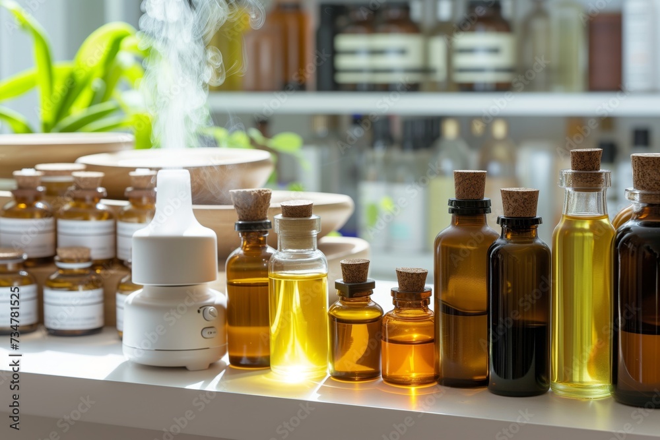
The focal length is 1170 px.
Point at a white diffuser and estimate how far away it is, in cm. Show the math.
Pixel: (174, 284)
Endpoints: (172, 169), (176, 365)
Size in the image = √((176 − 172)² + (365 − 169)²) = 196 px
Real size ≈ 12.8 cm
Depth = focal length × real size / size in the image = 1170 × 12.8 / 196 = 76.4 cm
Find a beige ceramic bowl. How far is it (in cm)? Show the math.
Pixel: (196, 161)
Endpoints: (76, 161), (271, 171)
Size in the image = √((271 − 76)² + (171 − 161)²) = 195 px
Real size ≈ 15.1 cm
Depth = focal length × real size / size in the image = 1170 × 15.1 / 195 = 90.6 cm
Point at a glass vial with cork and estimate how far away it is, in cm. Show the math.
Pixel: (582, 281)
Endpoints: (580, 398), (588, 148)
Size in the image = √((588 − 580)² + (398 − 148)²) = 250 px
Real size ≈ 15.1 cm
Depth = focal length × real size / size in the image = 1170 × 15.1 / 250 = 70.7 cm
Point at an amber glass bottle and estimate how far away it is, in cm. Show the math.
Pixel: (463, 283)
Endpoints: (459, 384), (467, 171)
Size in the image = √((467 − 459)² + (384 − 171)²) = 213 px
Real size ≈ 13.3 cm
Depth = focal length × real size / size in the image = 1170 × 13.3 / 213 = 73.1 cm
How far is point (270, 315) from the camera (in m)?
0.76
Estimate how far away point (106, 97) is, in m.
1.20
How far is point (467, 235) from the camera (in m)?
0.73
